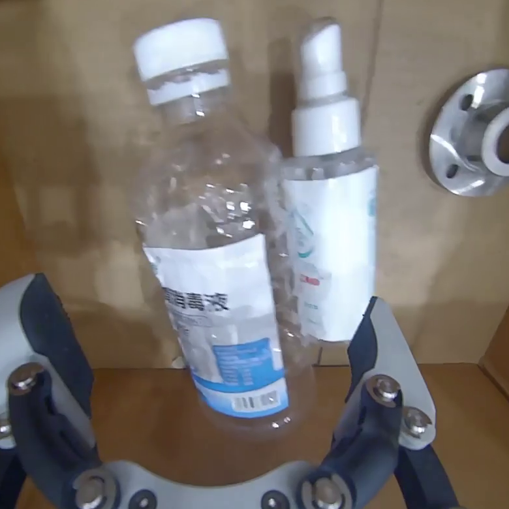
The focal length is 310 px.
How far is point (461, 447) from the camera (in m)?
0.160
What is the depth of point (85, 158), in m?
0.154
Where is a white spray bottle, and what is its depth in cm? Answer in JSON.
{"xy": [329, 175], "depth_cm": 12.4}
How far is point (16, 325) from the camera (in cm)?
8.6
